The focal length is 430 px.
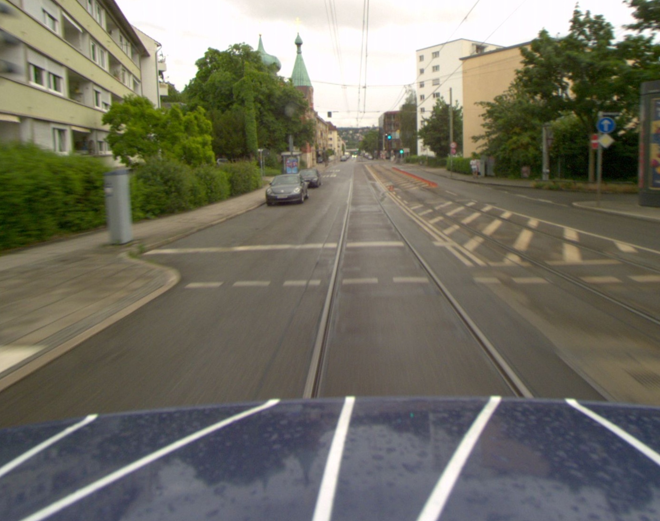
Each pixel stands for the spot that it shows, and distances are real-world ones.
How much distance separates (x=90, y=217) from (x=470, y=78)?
42.2 meters

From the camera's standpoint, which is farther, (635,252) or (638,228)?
(638,228)

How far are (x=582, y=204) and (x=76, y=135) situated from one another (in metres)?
26.9

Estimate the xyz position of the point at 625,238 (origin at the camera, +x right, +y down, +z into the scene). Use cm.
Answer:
(739, -55, 1043)

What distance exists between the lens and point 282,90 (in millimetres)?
51540

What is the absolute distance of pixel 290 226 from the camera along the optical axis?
13662 millimetres

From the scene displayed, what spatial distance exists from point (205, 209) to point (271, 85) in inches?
1406

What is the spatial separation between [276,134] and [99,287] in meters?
48.4

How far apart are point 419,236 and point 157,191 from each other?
9.62 metres

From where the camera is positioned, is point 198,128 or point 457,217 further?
point 198,128

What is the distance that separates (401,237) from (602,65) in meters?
19.3

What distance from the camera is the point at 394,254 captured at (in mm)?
8969

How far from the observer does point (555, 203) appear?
20.0 metres

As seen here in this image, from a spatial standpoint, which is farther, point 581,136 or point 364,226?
point 581,136

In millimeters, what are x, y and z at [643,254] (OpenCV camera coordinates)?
(6340, -129, 8476)

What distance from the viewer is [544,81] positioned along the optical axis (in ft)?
76.3

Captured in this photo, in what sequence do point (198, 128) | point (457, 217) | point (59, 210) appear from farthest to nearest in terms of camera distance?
point (198, 128), point (457, 217), point (59, 210)

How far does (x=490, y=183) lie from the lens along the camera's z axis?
105 feet

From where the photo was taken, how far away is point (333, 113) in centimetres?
2985

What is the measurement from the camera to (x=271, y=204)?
21.4 m

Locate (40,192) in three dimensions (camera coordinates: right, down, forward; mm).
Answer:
(-6418, -1577, 9820)

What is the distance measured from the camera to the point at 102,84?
25.1 m

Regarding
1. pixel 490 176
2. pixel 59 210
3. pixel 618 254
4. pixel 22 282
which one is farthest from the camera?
pixel 490 176
